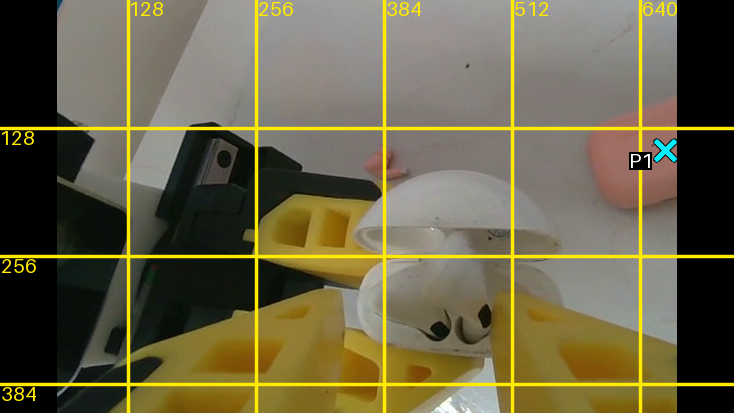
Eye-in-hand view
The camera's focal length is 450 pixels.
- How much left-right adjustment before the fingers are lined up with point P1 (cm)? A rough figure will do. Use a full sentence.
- The lateral shift required before the jaws line up with point P1 is 11 cm to the right.
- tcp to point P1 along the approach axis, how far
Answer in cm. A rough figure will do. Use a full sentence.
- Point P1 lies ahead of the gripper tips, along the gripper axis, by 11 cm.
